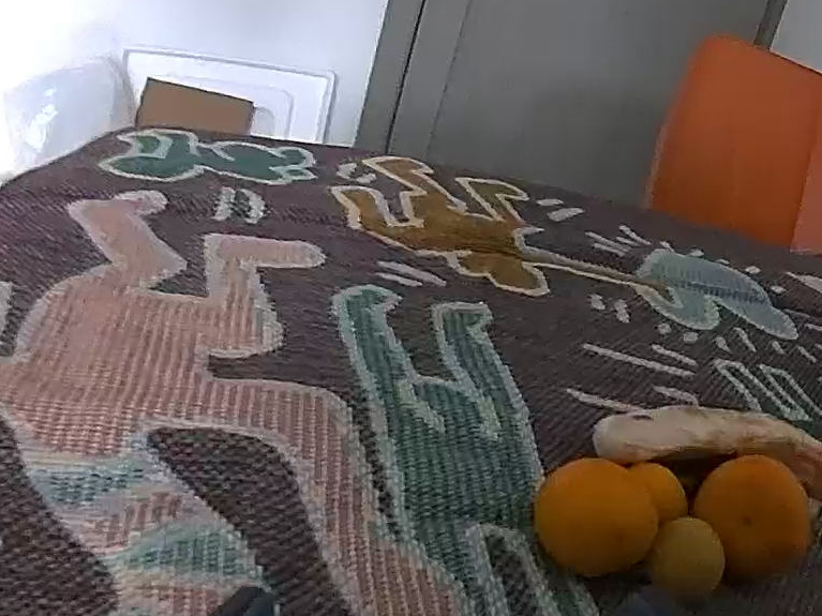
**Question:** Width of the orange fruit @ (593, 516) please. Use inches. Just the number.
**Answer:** 1.4

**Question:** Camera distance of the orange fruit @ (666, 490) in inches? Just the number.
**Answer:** 10.2

